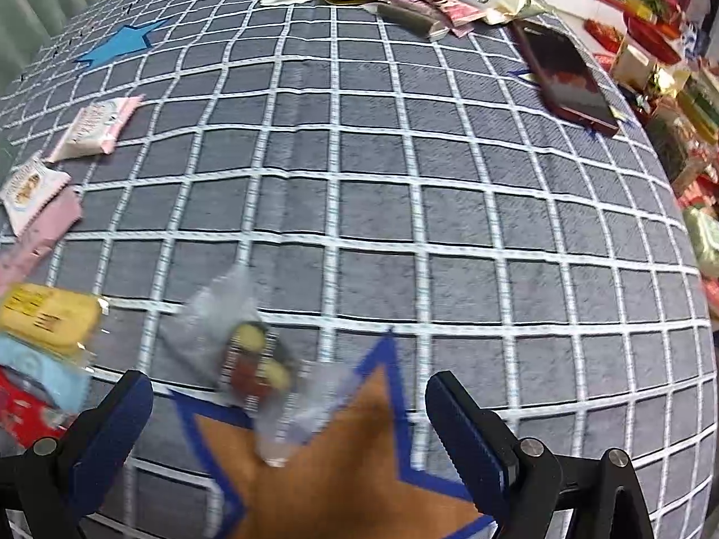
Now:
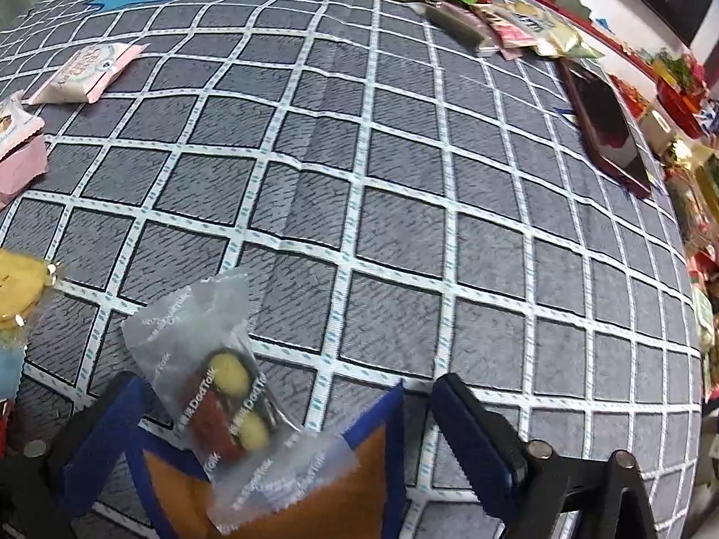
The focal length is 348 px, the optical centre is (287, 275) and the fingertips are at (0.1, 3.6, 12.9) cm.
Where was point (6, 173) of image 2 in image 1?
[46, 222]
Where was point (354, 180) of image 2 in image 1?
[330, 177]
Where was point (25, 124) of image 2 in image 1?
[52, 180]
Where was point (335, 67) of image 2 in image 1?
[303, 83]
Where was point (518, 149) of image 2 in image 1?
[474, 119]
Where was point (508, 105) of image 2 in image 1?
[461, 81]
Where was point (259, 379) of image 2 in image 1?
[270, 333]
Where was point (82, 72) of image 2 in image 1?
[93, 128]
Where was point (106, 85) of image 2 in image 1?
[116, 136]
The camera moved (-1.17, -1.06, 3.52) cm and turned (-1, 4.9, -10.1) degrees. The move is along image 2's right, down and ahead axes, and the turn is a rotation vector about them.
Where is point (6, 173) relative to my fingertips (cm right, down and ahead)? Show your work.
In image 1: (46, 222)
Lens distortion: too large to triangulate
Depth by eye ≈ 13.7 cm
Right of the camera ≈ -15.3 cm
Down from the camera ≈ -5.6 cm
Offset = (right, down, depth) - fingertips = (-15.3, -5.6, 13.7) - (0.1, 3.6, 12.9) = (-15.4, -9.2, 0.8) cm
Between the fingers? no
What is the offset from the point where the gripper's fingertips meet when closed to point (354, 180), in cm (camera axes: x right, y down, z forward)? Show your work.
In image 1: (330, 177)
Lens distortion: small
Corrected for the turn = (330, 177) rotated by (1, -4.9, 10.1) degrees = (317, 178)
Shift in x = 317 - 354 = -37 px
Pixels from centre = 317 - 287 = 30 px
Depth = (focal length · move right - pixels from centre · move ahead) / shift = (348 · (-1.17) - 30 · 3.52) / (-37) = (-407.16 - 105.6) / (-37) = -512.76 / (-37) = 13.9 cm
Right of the camera ≈ 2.8 cm
Down from the camera ≈ -4.0 cm
Offset = (right, down, depth) - fingertips = (2.8, -4.0, 13.9) - (0.1, 3.6, 12.9) = (2.7, -7.6, 1.0) cm
Between the fingers? no
